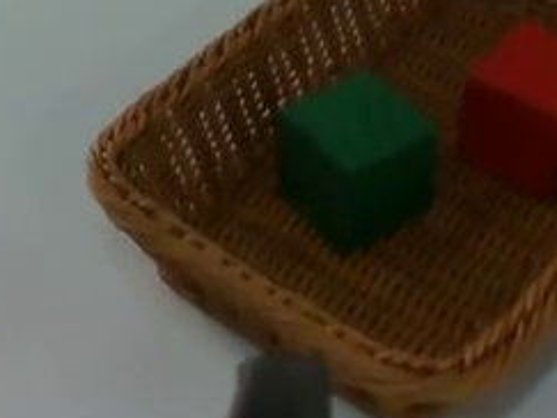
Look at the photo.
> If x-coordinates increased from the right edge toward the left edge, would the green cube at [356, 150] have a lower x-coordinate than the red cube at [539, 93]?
no
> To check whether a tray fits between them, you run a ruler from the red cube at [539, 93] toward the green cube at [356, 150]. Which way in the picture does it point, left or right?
left
